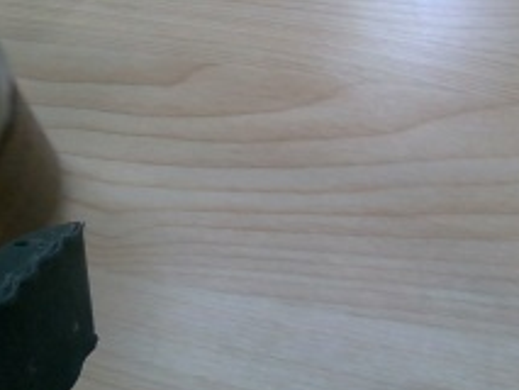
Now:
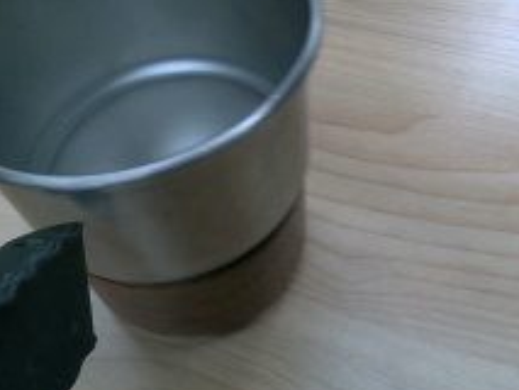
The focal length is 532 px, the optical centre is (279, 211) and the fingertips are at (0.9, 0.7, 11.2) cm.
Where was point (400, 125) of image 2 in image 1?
[179, 76]
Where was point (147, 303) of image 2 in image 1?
out of view
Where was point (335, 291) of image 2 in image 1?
[98, 248]
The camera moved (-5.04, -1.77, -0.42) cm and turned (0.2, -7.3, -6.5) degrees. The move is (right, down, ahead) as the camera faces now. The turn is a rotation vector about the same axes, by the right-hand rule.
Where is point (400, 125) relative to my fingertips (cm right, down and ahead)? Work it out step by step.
Same point in image 1: (179, 76)
Lens distortion: small
Without the rotation = (179, 76) rotated by (-0.2, 7.3, 6.5) degrees = (263, 73)
Parallax in x = 263 - 400 = -137 px
Pixels from centre = 263 - 279 = -16 px
Depth = (focal length * move right - pixels from centre * move ahead) / parallax = (532 * (-5.04) - (-16) * (-0.42)) / (-137) = (-2681.28 - 6.72) / (-137) = -2688 / (-137) = 19.6 cm
Right of the camera = (x - centre x) * depth / focal length = (400 - 279) * 19.6 / 532 = 4.5 cm
Down from the camera = (y - centre y) * depth / focal length = (125 - 211) * 19.6 / 532 = -3.2 cm
From the fingertips = (right, down, depth) - fingertips = (4.5, -3.2, 19.6) - (0.9, 0.7, 11.2) = (3.6, -3.9, 8.4) cm
Between the fingers? no
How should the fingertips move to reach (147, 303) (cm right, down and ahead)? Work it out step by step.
Same point in image 1: out of view, so can't triangulate
Estimated depth ~ 13.0 cm
Right of the camera = (x - centre x) * depth / focal length = (147 - 279) * 13.0 / 532 = -3.2 cm
Down from the camera = (y - centre y) * depth / focal length = (303 - 211) * 13.0 / 532 = 2.2 cm
From the fingertips = (right, down, depth) - fingertips = (-3.2, 2.2, 13.0) - (0.9, 0.7, 11.2) = (-4.1, 1.5, 1.8) cm
Between the fingers? no
